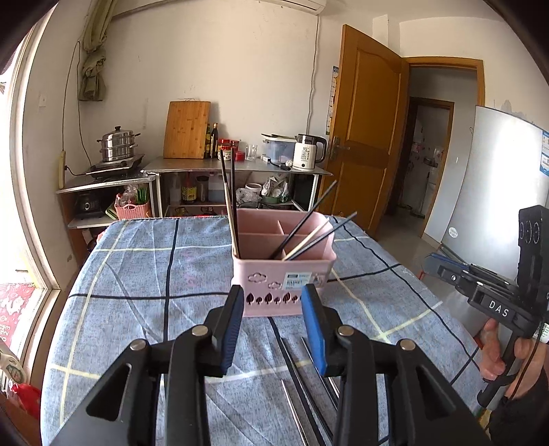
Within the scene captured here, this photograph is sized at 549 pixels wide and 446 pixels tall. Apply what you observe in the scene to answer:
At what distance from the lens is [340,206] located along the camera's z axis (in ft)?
5.368

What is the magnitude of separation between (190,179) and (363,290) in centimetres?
135.4

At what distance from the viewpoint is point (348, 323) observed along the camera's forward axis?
31.0cm

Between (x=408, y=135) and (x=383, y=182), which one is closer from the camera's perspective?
(x=383, y=182)

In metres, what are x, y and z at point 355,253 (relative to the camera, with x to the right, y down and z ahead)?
(0.214, 0.043, 0.503)

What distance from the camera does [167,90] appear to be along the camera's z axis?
111.0 centimetres

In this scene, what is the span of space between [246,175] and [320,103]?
90.1cm

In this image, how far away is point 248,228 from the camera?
33.3 cm

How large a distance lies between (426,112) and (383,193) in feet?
6.932

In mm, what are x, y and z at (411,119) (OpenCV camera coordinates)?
(2146, -1784, 2334)

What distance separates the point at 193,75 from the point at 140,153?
27.24 inches

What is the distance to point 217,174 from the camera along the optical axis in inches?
56.33

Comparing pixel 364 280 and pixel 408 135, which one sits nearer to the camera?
pixel 364 280

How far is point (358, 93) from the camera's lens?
46.72 inches

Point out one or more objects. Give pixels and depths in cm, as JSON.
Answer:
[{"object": "blue checked tablecloth", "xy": [137, 274], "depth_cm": 33.9}]

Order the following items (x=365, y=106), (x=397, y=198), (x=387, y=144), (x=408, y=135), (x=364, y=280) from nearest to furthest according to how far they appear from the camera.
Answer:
(x=364, y=280) < (x=365, y=106) < (x=387, y=144) < (x=408, y=135) < (x=397, y=198)

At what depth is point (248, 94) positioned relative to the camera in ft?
4.313

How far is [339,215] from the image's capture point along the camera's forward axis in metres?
1.679
